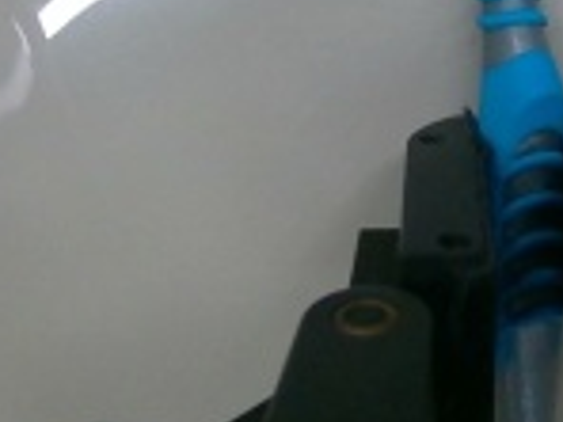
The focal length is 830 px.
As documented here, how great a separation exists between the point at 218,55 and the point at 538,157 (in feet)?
0.168

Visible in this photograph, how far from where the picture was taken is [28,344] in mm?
134

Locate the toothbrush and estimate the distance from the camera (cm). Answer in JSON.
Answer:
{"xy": [511, 32], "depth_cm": 8.6}

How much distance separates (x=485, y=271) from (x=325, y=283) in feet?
0.171

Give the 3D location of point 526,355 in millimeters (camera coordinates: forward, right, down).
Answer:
(90, 27, 16)

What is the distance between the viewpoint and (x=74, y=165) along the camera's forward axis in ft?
0.416

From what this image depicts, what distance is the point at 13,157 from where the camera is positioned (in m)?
0.129

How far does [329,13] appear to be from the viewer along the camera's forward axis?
0.113m

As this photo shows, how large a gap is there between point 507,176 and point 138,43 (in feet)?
0.193

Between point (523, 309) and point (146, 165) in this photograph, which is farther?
point (146, 165)

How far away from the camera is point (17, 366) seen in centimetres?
13.5

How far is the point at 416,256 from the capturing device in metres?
0.071

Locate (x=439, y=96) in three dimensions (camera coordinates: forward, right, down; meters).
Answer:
(0.111, 0.022, -0.016)

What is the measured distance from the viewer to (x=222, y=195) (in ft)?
0.399

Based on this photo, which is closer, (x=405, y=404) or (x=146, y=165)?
(x=405, y=404)

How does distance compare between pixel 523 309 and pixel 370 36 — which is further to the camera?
pixel 370 36

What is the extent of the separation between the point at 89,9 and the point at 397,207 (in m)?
0.051

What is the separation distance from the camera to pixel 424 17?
0.110 metres
